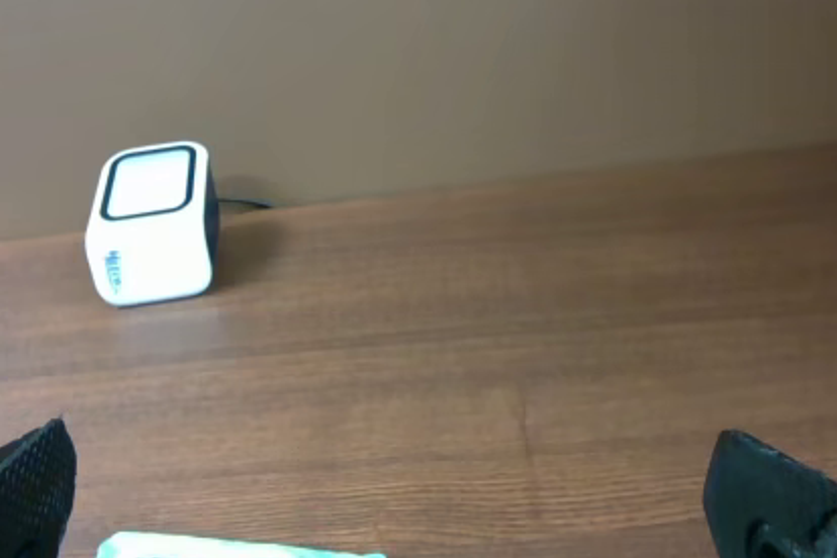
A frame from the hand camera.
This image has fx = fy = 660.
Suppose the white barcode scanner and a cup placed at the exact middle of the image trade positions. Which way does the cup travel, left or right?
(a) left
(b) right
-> (a)
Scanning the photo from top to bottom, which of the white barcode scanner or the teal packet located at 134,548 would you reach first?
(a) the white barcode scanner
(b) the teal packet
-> (a)
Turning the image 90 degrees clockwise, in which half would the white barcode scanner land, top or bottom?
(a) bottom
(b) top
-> (b)
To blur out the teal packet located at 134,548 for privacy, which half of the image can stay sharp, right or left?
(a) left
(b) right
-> (b)
